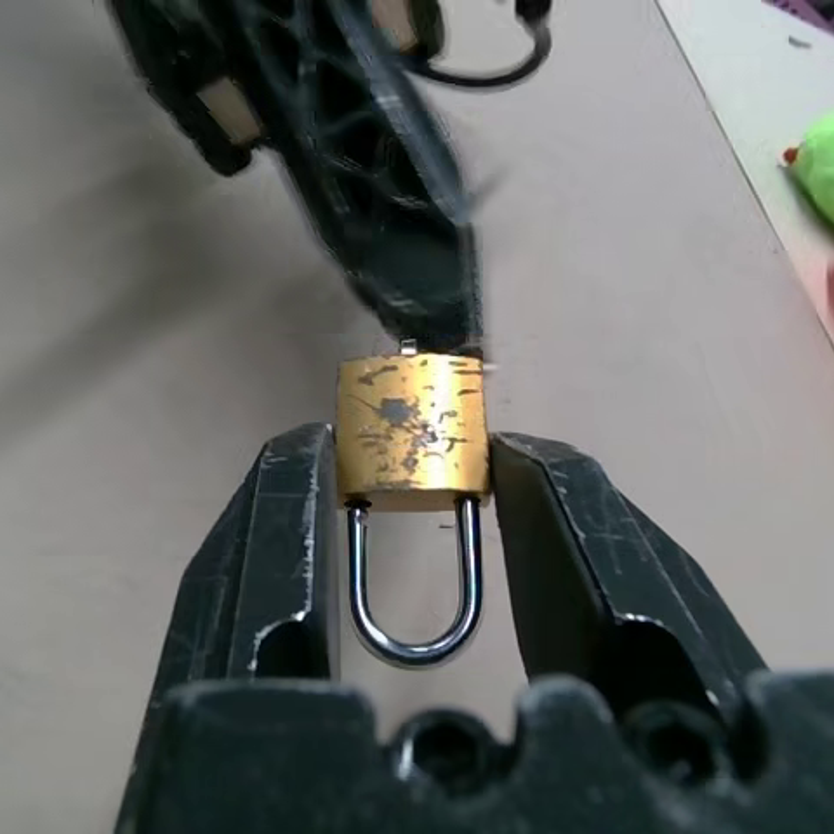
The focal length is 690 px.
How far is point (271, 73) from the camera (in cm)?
11.5
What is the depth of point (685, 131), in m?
0.380
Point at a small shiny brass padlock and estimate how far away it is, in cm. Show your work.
Pixel: (412, 426)
Opposite edges: (408, 353), (420, 665)
Span in the image = sqrt((420 - 408)**2 + (665 - 353)**2) = 312 px
True span ~ 4.4 cm
Distance = focal length * true span / span in the image = 690 * 4.4 / 312 = 9.7 cm
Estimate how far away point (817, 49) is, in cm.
61.7
